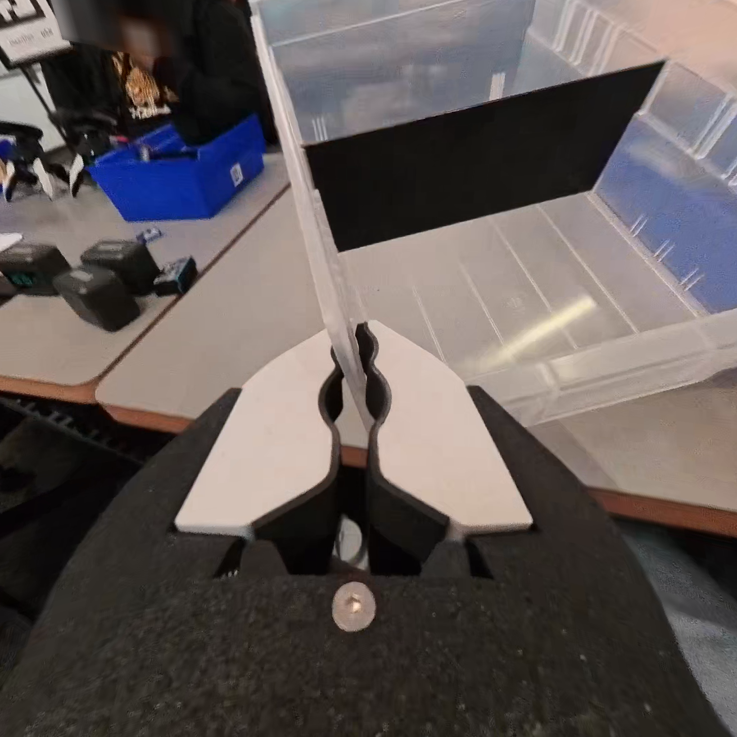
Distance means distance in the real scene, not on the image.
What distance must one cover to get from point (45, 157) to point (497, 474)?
119.4cm

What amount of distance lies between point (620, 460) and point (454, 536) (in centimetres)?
24.1

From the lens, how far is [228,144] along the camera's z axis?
65.1cm

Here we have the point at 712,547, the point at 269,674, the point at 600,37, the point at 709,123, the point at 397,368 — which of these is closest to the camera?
the point at 269,674

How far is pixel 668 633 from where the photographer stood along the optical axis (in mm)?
52

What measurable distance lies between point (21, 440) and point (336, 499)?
1.671 m

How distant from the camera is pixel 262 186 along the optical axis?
720 millimetres

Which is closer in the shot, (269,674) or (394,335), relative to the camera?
(269,674)

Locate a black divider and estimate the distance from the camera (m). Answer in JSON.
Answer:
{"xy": [465, 171], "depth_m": 0.211}

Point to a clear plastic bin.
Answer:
(535, 287)

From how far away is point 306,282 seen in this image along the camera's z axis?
1.434ft

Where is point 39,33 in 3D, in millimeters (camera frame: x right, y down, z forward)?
(-1015, -1032, 1052)

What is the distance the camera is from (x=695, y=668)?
0.766 feet

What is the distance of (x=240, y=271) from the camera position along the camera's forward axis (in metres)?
0.473

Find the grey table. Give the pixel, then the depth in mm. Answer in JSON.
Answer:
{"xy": [217, 334], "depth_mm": 385}

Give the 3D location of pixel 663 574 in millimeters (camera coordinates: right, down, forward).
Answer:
(208, 145, 268)

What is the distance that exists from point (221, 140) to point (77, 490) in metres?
0.957

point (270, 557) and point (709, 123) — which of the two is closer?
point (270, 557)

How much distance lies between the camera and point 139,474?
0.233 feet

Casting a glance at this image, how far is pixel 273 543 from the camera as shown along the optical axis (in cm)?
6.6
